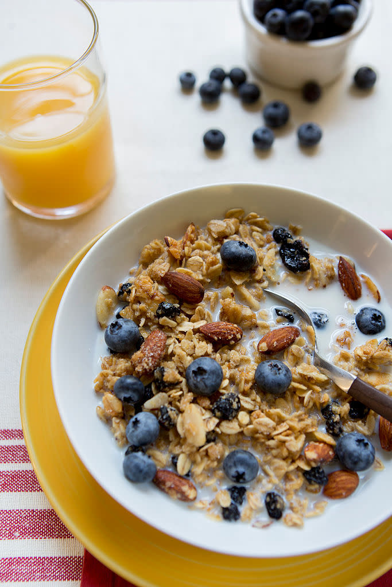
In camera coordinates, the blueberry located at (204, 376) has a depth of 14.1 in.
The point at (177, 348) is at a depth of 14.7 in.
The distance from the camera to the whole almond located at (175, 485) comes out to 13.8 in.
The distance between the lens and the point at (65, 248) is 18.3 in.
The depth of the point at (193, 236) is 16.4 in.
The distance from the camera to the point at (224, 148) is 20.0 in.
